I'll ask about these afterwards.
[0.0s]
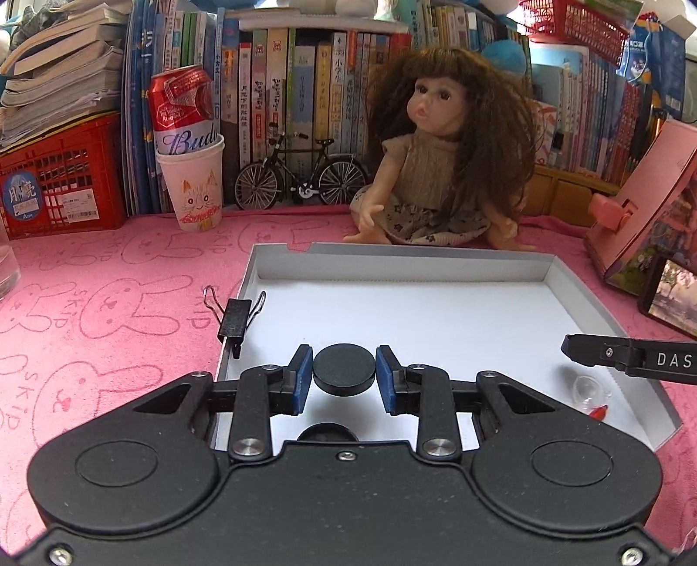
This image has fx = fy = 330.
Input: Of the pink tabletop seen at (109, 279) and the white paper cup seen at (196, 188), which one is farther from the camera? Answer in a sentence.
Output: The farther one is the white paper cup.
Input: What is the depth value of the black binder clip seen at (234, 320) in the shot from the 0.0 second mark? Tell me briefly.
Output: 17.9 cm from the camera.
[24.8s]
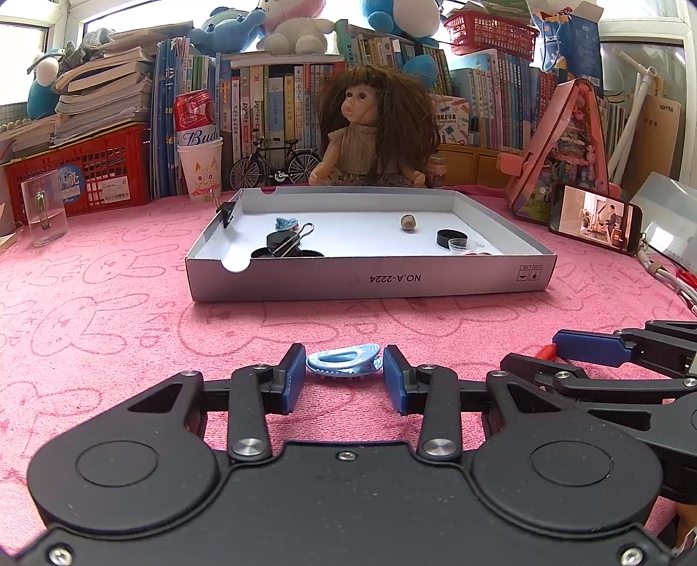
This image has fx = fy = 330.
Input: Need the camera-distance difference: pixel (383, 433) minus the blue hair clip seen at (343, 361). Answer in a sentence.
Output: That's about -2.3 cm.
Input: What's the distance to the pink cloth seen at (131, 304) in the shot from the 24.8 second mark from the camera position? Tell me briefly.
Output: Estimated at 21.1 cm.
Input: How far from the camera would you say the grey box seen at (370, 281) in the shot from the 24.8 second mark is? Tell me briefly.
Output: 22.6 cm, roughly.
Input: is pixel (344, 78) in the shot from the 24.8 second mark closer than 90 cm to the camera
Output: Yep.
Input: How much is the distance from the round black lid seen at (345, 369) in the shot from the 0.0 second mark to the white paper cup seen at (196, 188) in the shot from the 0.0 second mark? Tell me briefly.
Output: Somewhere around 25.4 cm.
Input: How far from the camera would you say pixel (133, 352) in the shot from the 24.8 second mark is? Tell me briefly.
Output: Around 16.7 cm.
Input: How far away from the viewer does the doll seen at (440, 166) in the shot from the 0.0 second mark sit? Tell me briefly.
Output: Approximately 31.8 cm.
